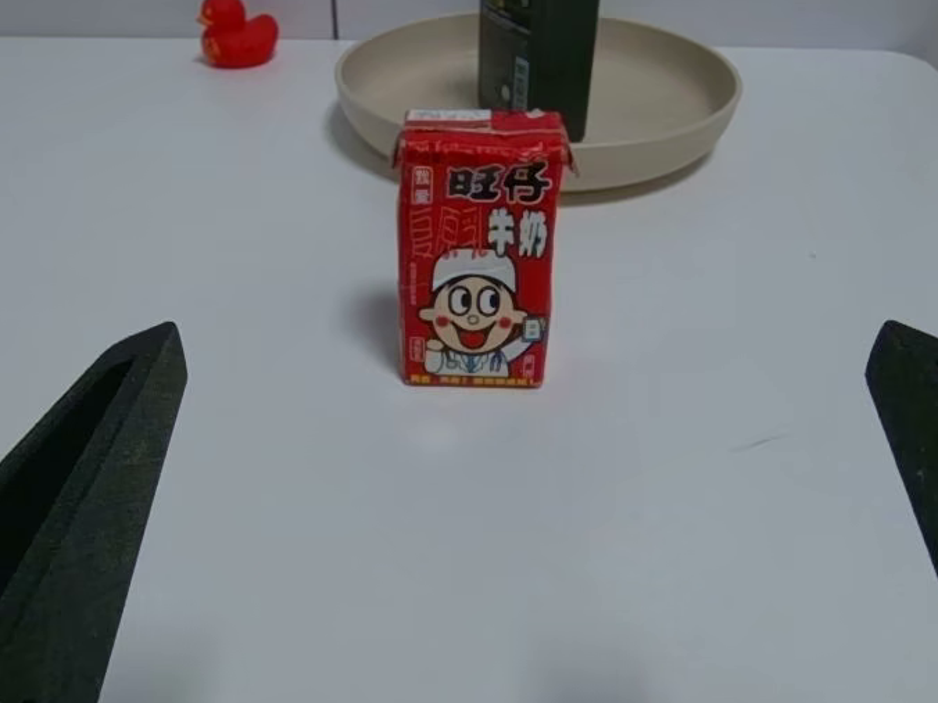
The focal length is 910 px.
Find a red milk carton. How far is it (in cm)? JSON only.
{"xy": [478, 248], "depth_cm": 28.5}
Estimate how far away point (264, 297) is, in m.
0.36
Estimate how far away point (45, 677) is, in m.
0.08
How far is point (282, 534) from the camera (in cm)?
26.3
